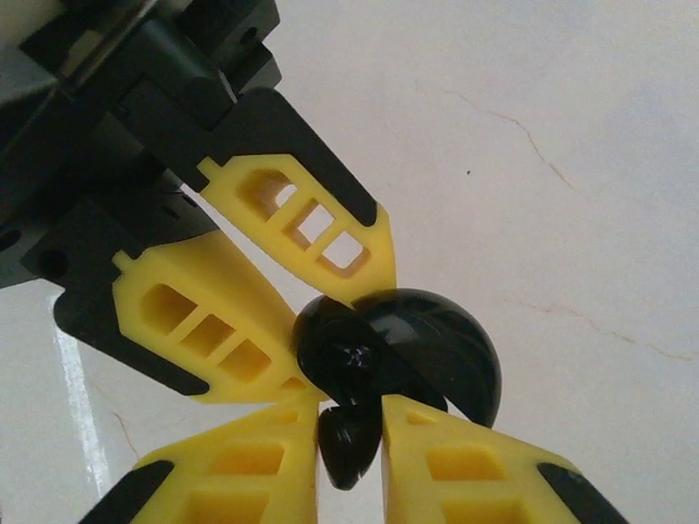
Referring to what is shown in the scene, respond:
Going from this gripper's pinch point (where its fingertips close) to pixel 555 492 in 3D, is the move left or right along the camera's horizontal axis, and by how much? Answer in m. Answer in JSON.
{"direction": "right", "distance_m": 0.026}

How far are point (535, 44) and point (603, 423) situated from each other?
1.058 ft

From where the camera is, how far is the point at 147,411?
0.820 ft

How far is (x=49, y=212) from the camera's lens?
8.7 cm

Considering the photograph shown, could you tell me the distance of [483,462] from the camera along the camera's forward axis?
6.9 centimetres

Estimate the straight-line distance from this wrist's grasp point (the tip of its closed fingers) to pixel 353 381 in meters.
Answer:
0.011

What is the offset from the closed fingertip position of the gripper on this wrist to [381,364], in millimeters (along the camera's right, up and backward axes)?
(7, 9, -10)

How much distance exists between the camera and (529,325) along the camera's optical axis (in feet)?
0.981

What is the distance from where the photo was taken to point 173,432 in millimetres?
248

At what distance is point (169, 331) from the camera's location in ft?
0.317

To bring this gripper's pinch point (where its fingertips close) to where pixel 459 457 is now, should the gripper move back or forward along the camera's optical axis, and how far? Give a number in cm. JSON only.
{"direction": "back", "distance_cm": 2.3}

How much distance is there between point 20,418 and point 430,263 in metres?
0.267

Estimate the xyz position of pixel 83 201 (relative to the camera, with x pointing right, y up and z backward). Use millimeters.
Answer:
(-53, 12, -85)

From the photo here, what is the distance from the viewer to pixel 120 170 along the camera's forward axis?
0.321ft

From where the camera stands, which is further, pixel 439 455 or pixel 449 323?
pixel 449 323

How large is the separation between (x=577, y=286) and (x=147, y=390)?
300 millimetres

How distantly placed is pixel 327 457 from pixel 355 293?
37 mm

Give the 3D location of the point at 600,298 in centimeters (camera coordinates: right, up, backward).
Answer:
(18.6, -2.7, -31.3)

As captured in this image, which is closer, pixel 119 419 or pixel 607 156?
pixel 119 419

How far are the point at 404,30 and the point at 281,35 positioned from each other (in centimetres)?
10.7

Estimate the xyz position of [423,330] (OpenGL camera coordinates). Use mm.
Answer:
(16, -14, -90)

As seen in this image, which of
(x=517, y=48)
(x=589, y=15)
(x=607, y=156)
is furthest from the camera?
(x=589, y=15)

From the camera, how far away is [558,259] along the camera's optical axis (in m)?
0.319

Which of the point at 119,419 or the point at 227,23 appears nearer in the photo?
the point at 227,23

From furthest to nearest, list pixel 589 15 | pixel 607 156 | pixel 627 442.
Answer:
1. pixel 589 15
2. pixel 607 156
3. pixel 627 442

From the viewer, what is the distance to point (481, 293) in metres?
0.302

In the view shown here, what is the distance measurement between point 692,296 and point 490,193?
0.173 meters
